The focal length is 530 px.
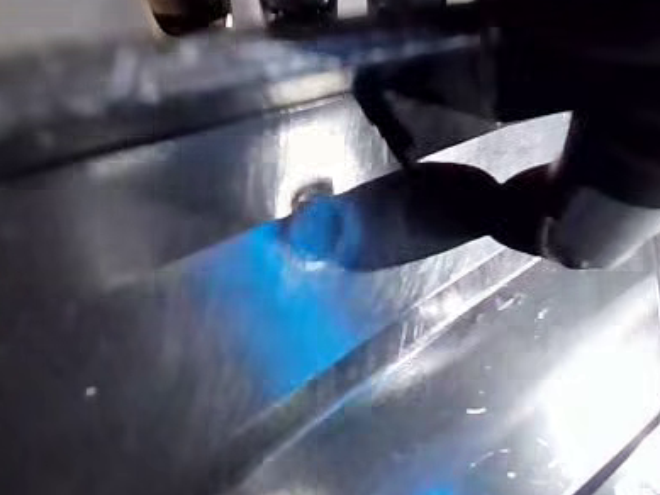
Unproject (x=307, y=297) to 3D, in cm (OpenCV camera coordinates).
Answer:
(-0.5, 1.1, 10.9)

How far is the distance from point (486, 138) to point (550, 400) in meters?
0.095

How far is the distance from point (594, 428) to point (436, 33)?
0.148m

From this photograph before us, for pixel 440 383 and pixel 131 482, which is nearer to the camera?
pixel 131 482

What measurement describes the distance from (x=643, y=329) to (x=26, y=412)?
0.191 meters

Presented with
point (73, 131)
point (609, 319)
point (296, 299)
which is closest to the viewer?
point (73, 131)

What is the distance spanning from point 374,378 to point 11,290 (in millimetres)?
77

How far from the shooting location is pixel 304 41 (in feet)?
0.288

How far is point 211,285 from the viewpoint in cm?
9.9

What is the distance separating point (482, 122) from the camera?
10.8 centimetres

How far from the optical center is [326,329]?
11.3cm

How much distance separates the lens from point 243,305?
102 millimetres

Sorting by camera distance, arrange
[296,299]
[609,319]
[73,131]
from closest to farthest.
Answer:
[73,131]
[296,299]
[609,319]

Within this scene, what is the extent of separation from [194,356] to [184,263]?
1.9cm

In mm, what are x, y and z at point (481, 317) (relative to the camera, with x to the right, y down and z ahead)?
(40, 19, 140)

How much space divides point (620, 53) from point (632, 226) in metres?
0.036

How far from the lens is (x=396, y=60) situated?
92 mm

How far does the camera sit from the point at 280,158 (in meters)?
0.097

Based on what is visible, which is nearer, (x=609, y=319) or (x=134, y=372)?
(x=134, y=372)

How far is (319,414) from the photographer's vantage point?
4.61 inches

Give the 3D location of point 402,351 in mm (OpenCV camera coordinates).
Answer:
(18, 26, 127)

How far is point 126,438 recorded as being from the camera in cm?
9.8

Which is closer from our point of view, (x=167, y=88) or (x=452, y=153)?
(x=167, y=88)
